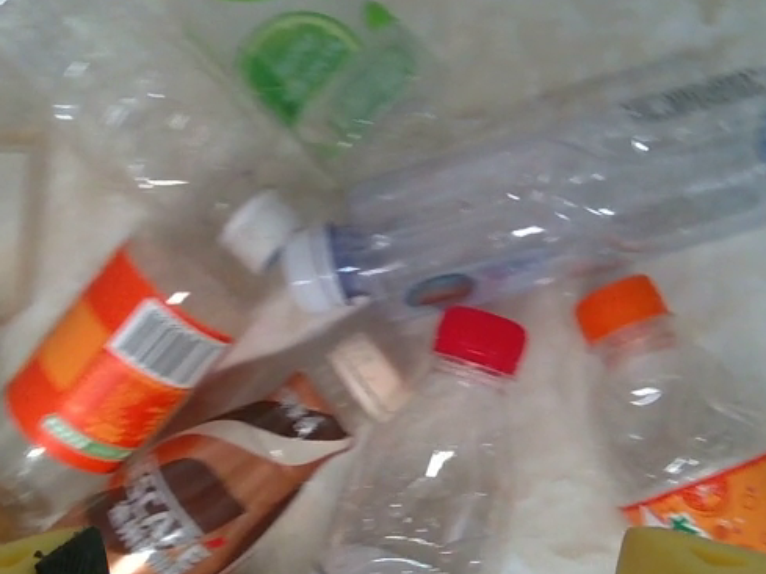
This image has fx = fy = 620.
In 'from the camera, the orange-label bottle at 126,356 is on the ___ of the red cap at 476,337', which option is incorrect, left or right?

right

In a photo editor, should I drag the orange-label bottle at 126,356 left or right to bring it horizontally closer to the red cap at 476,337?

right

